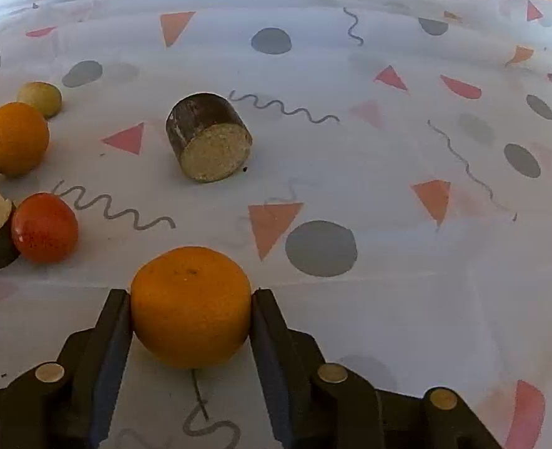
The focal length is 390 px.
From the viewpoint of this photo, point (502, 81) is 0.28m away.
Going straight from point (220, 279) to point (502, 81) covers 0.31m.
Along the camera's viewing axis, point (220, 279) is 0.11m out.
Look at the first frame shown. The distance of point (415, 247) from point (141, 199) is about 0.13m.
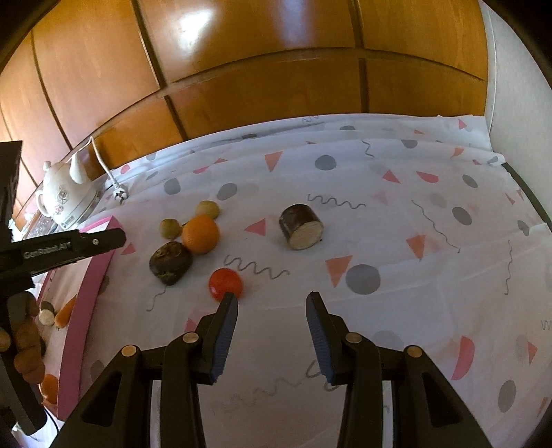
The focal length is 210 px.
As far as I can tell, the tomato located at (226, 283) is 0.16m from the camera.
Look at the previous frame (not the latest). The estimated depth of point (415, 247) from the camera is 0.16m.
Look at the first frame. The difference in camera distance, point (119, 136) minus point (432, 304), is 0.05m.
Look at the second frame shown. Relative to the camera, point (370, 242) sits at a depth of 0.18m.
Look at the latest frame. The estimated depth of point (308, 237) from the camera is 0.19m.
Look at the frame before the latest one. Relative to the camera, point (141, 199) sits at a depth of 0.17m.
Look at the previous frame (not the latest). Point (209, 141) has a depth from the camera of 0.16m.
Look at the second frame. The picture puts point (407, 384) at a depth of 0.05m.
